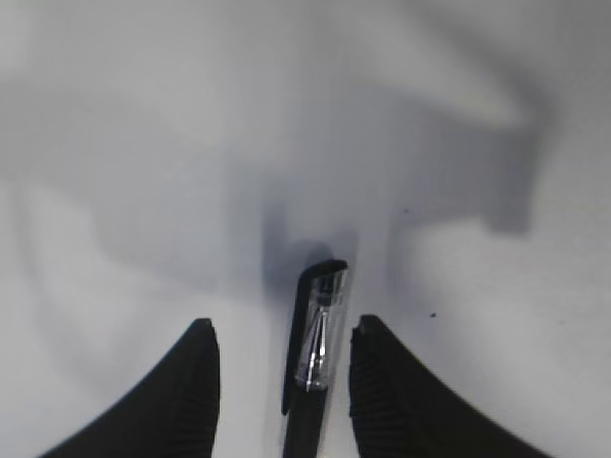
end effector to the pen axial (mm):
16
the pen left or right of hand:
right
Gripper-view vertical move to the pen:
down
